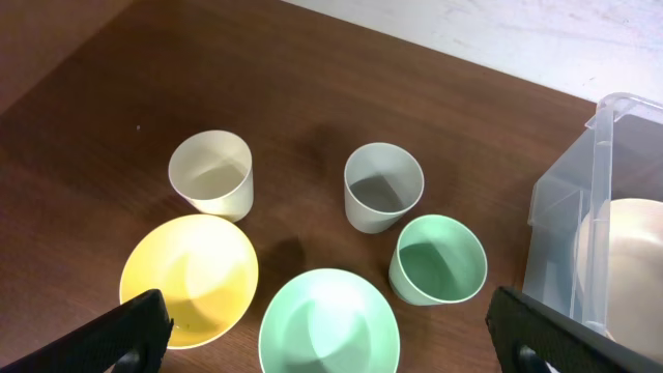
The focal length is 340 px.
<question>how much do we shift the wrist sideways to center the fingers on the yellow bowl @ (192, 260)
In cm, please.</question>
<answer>From here, 14.7cm to the left.</answer>
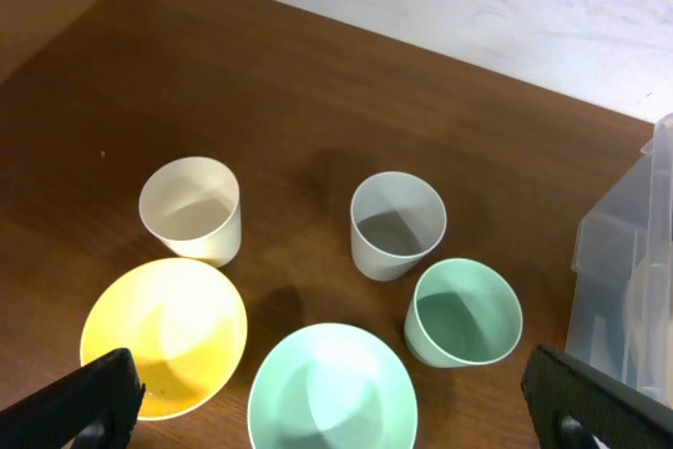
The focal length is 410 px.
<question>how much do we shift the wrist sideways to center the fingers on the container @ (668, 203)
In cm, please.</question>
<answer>From here, 21.8cm to the right.</answer>
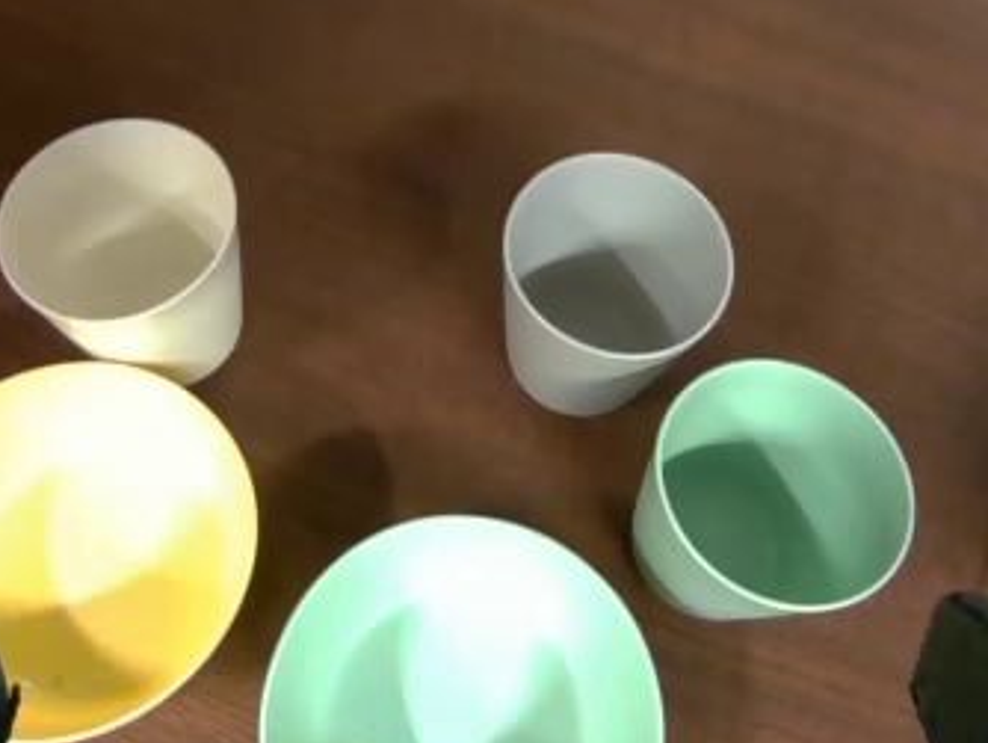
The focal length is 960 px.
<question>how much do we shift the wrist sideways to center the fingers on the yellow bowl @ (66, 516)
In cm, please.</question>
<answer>From here, 14.7cm to the left.</answer>
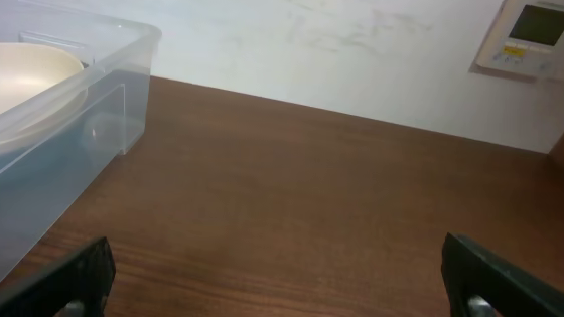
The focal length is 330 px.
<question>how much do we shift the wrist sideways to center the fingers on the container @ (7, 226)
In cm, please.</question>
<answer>From here, 18.3cm to the left.</answer>
